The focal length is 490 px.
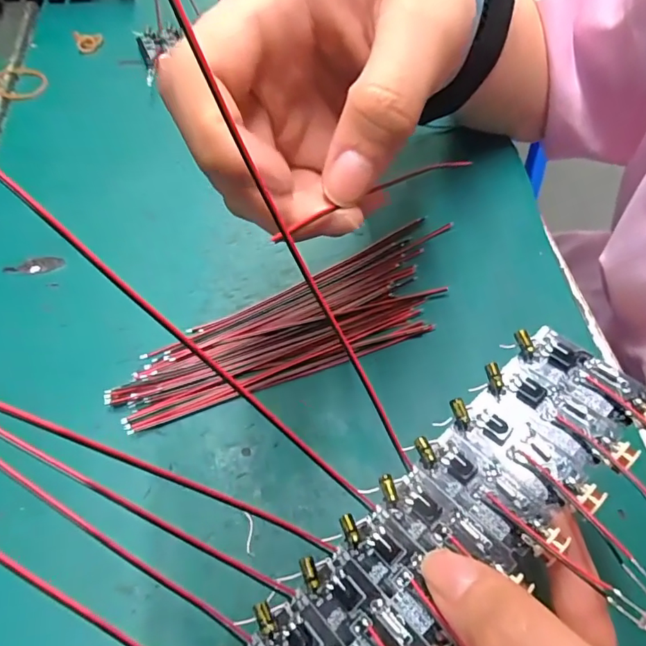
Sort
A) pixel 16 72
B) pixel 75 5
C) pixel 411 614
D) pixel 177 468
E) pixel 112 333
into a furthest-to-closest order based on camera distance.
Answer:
1. pixel 75 5
2. pixel 16 72
3. pixel 112 333
4. pixel 177 468
5. pixel 411 614

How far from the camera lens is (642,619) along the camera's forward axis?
0.348 feet

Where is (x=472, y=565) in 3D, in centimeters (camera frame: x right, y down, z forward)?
(3.7, 6.1, 11.9)

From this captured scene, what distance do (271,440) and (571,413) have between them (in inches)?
4.36

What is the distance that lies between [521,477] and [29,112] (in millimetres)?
340

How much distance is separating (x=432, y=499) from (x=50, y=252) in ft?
0.702

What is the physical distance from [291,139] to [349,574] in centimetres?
13.4

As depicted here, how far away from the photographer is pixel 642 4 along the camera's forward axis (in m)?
0.222

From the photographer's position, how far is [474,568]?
0.118 m

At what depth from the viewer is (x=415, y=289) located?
239 millimetres

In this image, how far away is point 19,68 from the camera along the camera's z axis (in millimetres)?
333

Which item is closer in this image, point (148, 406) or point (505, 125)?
point (148, 406)

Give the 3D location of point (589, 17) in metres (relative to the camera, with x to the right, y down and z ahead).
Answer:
(0.138, -0.158, 0.256)

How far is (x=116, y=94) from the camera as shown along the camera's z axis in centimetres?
32.5

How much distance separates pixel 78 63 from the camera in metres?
0.343

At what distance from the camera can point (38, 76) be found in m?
0.331

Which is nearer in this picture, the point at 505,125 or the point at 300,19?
the point at 300,19

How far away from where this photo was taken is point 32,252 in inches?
9.68

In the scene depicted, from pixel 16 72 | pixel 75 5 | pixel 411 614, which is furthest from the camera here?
pixel 75 5

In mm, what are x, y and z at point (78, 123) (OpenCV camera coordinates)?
(-147, -120, 307)

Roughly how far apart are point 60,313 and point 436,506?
18.7cm

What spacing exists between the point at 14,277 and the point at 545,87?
29.4 cm
